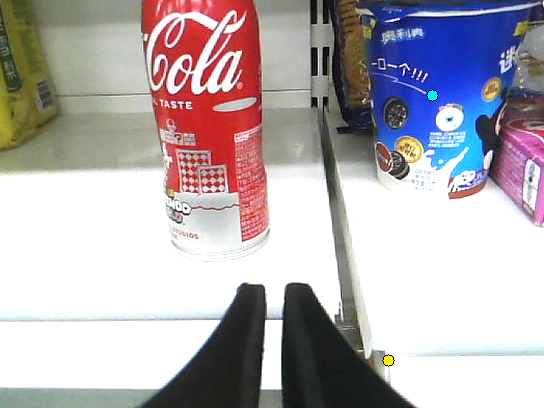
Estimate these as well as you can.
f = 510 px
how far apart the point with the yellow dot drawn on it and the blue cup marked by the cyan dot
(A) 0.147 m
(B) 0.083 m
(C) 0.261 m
(A)
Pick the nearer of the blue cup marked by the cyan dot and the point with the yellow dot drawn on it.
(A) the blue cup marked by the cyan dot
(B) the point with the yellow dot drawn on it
(B)
